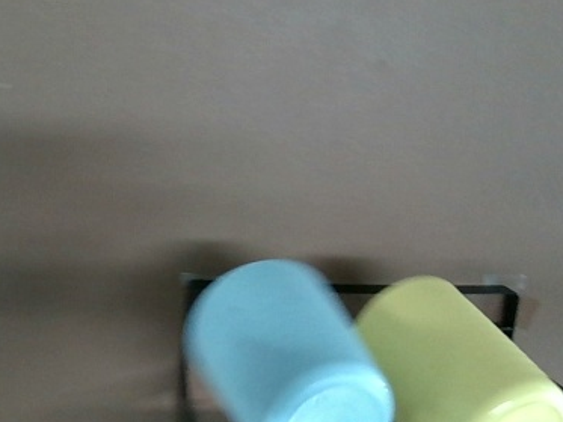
Between pixel 355,38 and pixel 403,403, the more distant from the lens is pixel 355,38.
The segment joining pixel 403,403 and pixel 98,223 has a length of 203 mm.
Along the camera's viewing axis, pixel 142,83 is 342 mm out.
